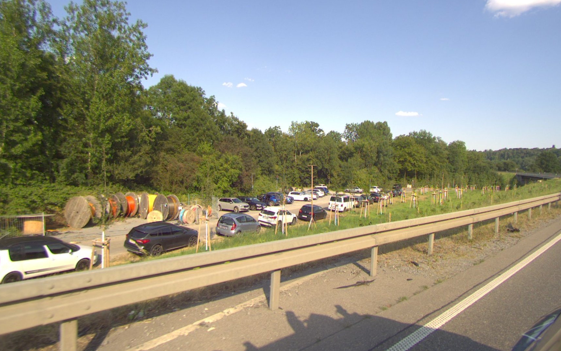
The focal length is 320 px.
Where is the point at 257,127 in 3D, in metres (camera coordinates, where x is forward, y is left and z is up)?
(67.18, 4.91, 9.55)

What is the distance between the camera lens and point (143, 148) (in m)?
32.6

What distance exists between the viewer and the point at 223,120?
202 ft

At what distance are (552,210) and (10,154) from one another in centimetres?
3557

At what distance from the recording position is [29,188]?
84.7ft

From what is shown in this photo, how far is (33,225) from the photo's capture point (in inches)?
853

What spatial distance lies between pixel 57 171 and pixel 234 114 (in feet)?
109

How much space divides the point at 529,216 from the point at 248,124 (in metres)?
50.0

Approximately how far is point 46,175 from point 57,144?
11.2 ft

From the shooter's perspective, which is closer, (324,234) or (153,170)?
(324,234)

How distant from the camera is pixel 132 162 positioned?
1244 inches

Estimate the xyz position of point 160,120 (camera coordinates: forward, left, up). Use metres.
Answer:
(48.67, 18.32, 7.97)

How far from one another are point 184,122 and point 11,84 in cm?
2377

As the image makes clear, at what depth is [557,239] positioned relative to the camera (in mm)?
7827

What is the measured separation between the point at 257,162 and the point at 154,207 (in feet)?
95.6

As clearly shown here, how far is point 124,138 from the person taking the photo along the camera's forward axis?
98.3 ft

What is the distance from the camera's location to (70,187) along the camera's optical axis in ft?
88.4

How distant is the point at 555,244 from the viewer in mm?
7295

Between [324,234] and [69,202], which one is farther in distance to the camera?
[69,202]

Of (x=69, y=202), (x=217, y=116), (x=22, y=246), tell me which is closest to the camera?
(x=22, y=246)

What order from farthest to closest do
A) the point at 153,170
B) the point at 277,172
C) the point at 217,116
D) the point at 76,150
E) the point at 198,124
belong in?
1. the point at 277,172
2. the point at 217,116
3. the point at 198,124
4. the point at 153,170
5. the point at 76,150

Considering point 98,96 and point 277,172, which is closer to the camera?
point 98,96

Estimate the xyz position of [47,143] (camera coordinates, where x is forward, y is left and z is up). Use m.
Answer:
(27.16, 19.93, 2.61)
